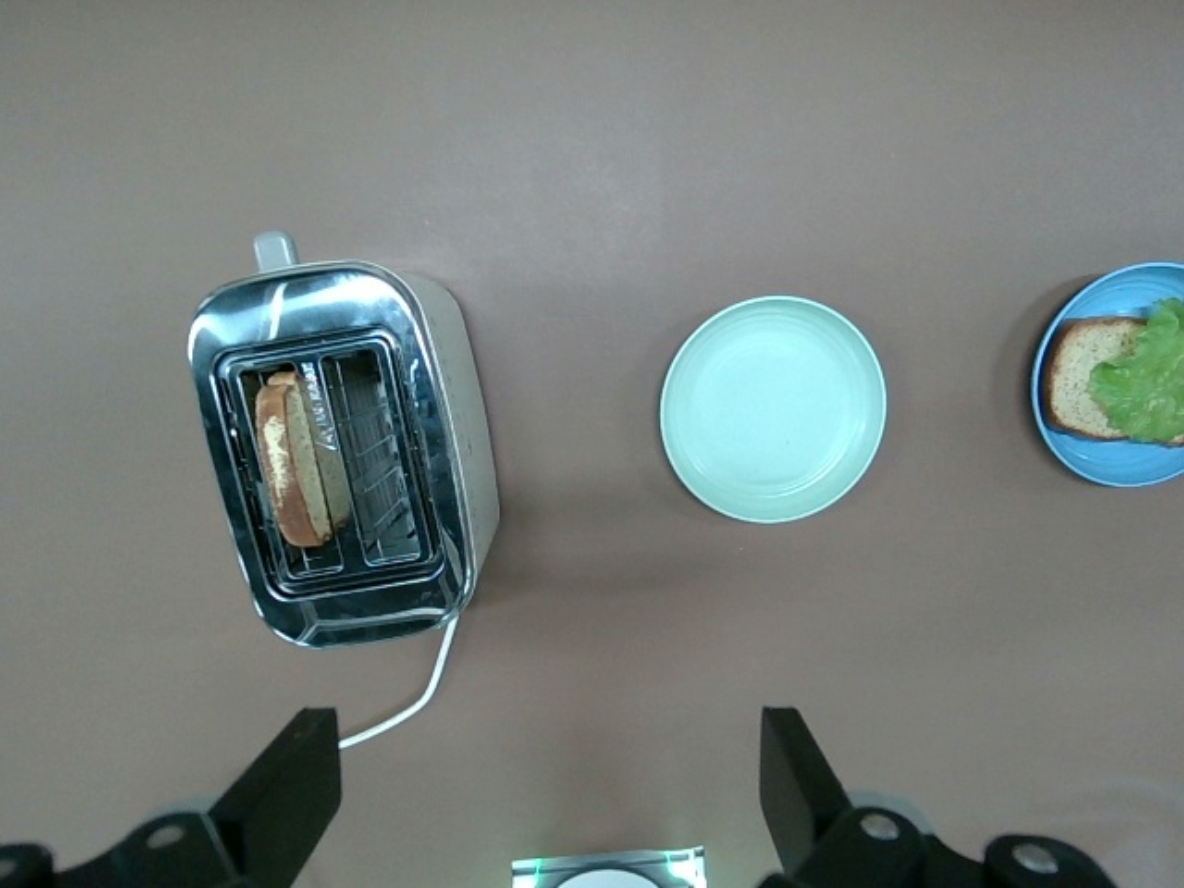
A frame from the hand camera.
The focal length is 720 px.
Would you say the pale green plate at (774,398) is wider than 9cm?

yes

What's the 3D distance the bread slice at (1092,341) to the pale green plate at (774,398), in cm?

27.9cm

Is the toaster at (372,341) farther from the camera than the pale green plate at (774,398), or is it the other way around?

the pale green plate

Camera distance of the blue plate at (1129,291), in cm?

62.7cm

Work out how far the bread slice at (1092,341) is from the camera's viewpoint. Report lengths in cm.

61.9cm

